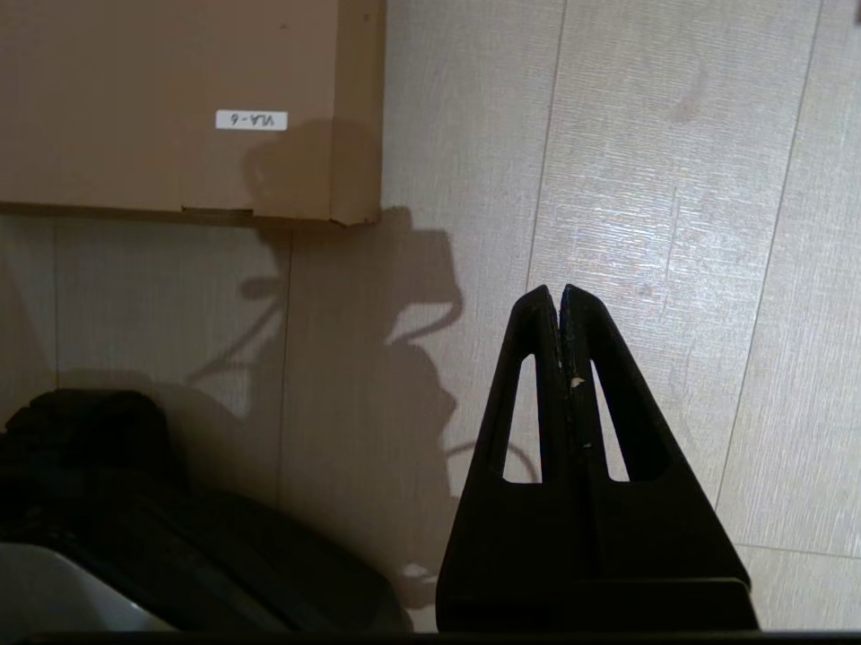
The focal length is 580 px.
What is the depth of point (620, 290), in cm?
49.3
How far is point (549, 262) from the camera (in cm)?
48.8
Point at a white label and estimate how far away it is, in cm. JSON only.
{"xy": [251, 120], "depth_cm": 32.5}
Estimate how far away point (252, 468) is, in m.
0.523
